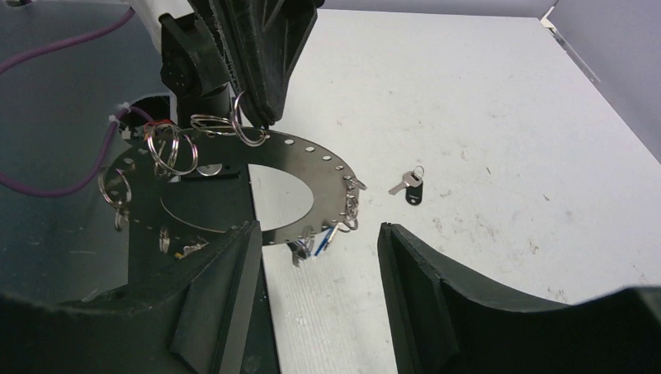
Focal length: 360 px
Seen from the camera, pixel (162, 35) lies at a depth of 14.1 inches.
Seen from the camera, pixel (520, 196) lies at a depth of 20.4 inches.
Seen from the camera, pixel (162, 30) lies at a depth of 14.0 inches.
Seen from the camera, pixel (437, 348) lies at a depth of 3.1 inches.
Seen from the camera, pixel (404, 280) lies at a depth of 4.2 inches.
Seen from the camera, pixel (453, 27) lies at a depth of 28.8 inches.
From where the picture was taken, pixel (611, 306) is about 1.4 inches away.
